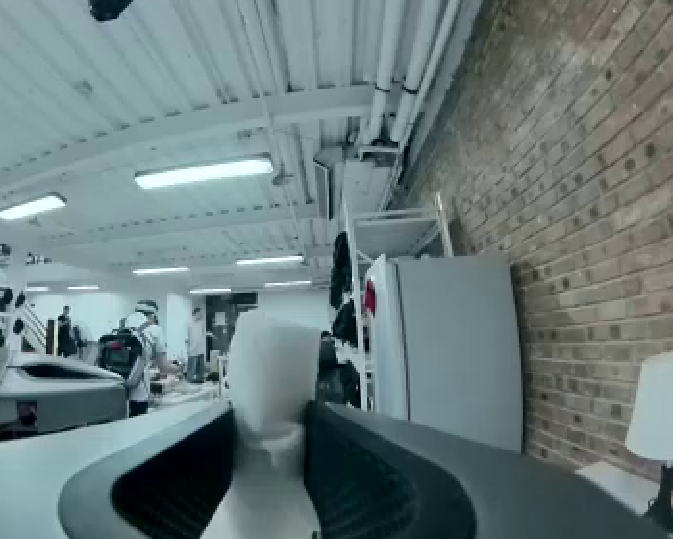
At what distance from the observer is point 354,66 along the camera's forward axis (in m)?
1.758

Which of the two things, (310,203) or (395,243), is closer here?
(395,243)

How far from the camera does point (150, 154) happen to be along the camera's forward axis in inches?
89.13

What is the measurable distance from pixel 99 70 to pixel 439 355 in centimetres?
252.2

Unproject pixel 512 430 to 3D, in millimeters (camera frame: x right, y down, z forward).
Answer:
(728, 632, 1051)

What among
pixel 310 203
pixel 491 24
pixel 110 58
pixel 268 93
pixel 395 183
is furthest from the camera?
pixel 310 203

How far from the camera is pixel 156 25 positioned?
44.81 inches

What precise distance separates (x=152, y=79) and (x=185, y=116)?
38.5 centimetres

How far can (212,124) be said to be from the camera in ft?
6.024

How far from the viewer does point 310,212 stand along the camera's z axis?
3777mm

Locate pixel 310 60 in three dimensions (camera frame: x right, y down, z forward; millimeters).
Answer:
(-115, -1353, 1648)

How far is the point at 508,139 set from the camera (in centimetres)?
114.1

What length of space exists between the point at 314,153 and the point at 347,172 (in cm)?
45.9

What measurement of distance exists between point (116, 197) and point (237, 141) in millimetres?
1886

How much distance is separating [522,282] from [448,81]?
1.172 meters

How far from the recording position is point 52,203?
203.8 centimetres

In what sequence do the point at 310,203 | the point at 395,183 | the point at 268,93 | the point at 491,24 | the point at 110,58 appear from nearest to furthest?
the point at 491,24, the point at 110,58, the point at 268,93, the point at 395,183, the point at 310,203

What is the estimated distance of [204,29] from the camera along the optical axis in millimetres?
1265

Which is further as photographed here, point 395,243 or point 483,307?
point 395,243

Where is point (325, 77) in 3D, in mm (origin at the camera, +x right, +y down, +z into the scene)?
(-26, -1330, 1822)

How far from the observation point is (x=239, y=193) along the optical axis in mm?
3275

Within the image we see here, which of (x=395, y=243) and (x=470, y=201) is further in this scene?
(x=395, y=243)

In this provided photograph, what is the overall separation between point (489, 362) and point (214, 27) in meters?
2.155
